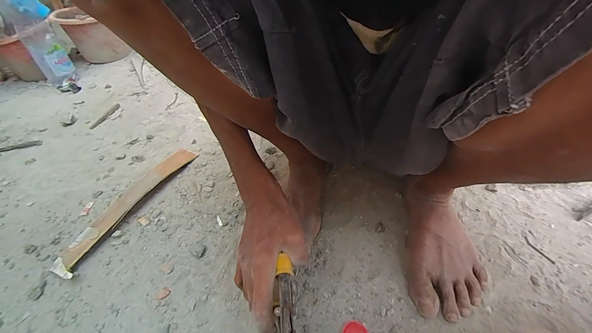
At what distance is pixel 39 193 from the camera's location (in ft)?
1.843

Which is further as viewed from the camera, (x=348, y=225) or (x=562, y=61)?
(x=348, y=225)

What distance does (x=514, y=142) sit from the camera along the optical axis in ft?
0.570

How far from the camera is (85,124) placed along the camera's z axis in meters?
0.732

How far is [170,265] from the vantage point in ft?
1.349

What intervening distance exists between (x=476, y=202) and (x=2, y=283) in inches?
30.39

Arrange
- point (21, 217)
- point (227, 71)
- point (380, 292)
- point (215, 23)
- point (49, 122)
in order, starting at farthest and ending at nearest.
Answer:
1. point (49, 122)
2. point (21, 217)
3. point (380, 292)
4. point (227, 71)
5. point (215, 23)

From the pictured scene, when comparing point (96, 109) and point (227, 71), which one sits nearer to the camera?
point (227, 71)

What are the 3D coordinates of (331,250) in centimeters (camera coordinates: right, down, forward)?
(5.4, 12.8, 40.8)

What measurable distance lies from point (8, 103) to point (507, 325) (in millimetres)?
1435

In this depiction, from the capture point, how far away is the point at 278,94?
244 mm

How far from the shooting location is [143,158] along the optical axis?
0.612m

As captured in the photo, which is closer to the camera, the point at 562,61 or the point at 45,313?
the point at 562,61

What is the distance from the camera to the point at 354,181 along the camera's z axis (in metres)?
0.504

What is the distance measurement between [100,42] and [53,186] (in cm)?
65.1

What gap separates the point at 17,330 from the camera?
0.364 metres

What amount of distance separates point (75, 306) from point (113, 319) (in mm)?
68

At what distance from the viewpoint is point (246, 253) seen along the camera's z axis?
29.6 centimetres

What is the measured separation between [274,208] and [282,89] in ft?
0.458

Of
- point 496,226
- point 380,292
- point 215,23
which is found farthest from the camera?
point 496,226

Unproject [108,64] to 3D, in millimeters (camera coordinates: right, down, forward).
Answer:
(-718, -391, 1026)

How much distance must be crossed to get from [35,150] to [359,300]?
0.841 metres

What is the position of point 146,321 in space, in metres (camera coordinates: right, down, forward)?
(-0.201, 0.207, 0.360)
